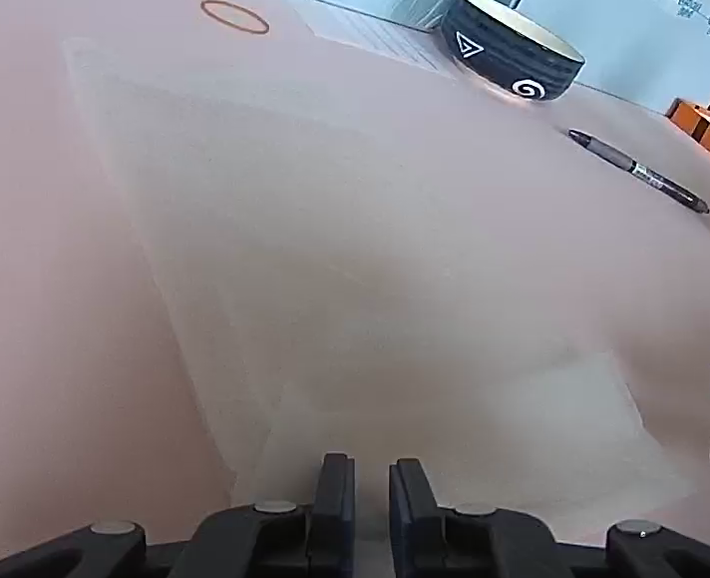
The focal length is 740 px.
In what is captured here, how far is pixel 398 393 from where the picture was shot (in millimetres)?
212

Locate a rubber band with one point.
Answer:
[236,16]

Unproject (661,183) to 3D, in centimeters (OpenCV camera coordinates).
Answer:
(24.1, -8.4, 55.0)

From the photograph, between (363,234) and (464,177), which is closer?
(363,234)

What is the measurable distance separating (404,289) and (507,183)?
16.3 cm

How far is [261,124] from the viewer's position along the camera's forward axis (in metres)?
0.318

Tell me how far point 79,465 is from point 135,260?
0.076 meters

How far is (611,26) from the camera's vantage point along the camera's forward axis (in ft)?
2.361

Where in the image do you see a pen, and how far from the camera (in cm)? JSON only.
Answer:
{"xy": [640, 169], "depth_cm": 54.6}

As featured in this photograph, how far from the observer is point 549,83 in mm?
533

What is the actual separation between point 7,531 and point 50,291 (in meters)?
0.073

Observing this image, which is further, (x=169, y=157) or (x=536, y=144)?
(x=536, y=144)

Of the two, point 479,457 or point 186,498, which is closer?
point 186,498

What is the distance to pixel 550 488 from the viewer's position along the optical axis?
20.8 centimetres

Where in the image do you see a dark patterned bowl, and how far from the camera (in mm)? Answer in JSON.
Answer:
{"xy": [511, 54], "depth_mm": 513}

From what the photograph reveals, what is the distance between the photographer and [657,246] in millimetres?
437

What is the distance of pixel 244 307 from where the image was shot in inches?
8.37

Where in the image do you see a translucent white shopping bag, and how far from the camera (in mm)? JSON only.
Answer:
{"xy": [361, 249], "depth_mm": 268}

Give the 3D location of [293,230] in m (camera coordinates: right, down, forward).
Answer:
(-0.021, -0.020, 0.258)

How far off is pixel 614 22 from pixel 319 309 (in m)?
0.635

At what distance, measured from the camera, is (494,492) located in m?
0.195
